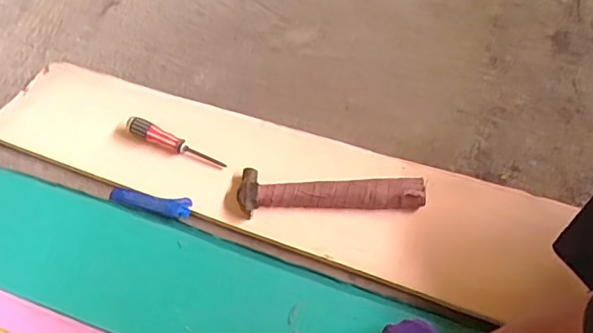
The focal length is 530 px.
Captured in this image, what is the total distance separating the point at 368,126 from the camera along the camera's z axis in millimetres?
836

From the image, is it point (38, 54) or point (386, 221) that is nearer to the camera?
point (386, 221)

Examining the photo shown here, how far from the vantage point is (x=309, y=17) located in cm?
98.0

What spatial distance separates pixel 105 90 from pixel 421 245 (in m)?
0.56

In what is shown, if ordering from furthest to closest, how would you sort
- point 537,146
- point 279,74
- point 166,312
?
point 279,74, point 537,146, point 166,312

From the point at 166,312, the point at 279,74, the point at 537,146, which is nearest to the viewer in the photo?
the point at 166,312

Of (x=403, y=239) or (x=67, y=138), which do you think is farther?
(x=67, y=138)

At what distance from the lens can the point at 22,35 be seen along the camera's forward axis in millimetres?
981

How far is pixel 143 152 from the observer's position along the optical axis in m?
0.81

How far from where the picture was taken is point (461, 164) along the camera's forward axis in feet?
2.54

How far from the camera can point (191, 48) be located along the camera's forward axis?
3.061 ft

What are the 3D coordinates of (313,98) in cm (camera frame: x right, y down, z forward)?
(2.8, -11.2, 86.0)

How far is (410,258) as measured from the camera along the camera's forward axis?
68.3cm

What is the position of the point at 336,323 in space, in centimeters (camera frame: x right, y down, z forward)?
(4.8, 18.9, 63.2)

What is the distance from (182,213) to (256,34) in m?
0.39

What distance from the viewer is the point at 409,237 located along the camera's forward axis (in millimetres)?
695

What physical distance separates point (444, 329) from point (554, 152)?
34.7 cm

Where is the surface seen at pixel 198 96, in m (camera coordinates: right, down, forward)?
(-0.166, -0.118, 0.890)

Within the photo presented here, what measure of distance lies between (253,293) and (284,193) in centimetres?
14.2

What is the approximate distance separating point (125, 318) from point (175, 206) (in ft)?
0.53

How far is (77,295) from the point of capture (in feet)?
2.28

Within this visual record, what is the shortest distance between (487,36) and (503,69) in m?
0.07
